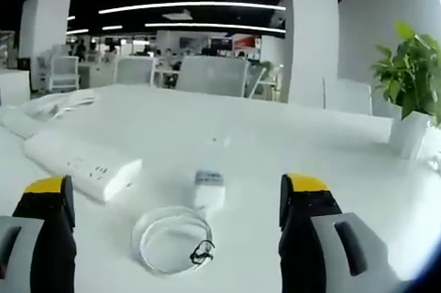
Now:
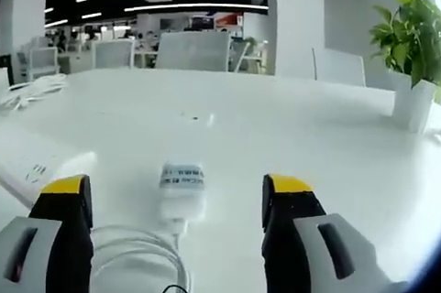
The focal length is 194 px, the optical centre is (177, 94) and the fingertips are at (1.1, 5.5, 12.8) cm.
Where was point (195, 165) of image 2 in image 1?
[218, 172]
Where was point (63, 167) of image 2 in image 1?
[121, 169]
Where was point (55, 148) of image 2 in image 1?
[110, 155]
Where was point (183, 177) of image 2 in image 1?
[211, 177]
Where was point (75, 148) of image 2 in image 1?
[123, 154]
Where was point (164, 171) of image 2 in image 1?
[197, 174]
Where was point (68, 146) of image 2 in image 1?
[115, 152]
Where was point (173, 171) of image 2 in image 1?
[204, 174]
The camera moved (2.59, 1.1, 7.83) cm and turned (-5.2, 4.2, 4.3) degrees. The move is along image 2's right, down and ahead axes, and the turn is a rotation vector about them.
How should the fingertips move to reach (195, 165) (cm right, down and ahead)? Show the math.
In image 1: (218, 172)
Lens distortion: too large to triangulate
Depth ≈ 15.1 cm
Right of the camera ≈ 1.4 cm
Down from the camera ≈ 5.9 cm
Offset = (right, down, depth) - fingertips = (1.4, 5.9, 15.1) - (1.1, 5.5, 12.8) = (0.3, 0.4, 2.3) cm
Between the fingers? no
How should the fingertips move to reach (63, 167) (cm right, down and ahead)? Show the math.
In image 1: (121, 169)
Lens distortion: too large to triangulate
Depth ≈ 15.0 cm
Right of the camera ≈ -10.7 cm
Down from the camera ≈ 6.8 cm
Offset = (right, down, depth) - fingertips = (-10.7, 6.8, 15.0) - (1.1, 5.5, 12.8) = (-11.8, 1.3, 2.2) cm
Between the fingers? no
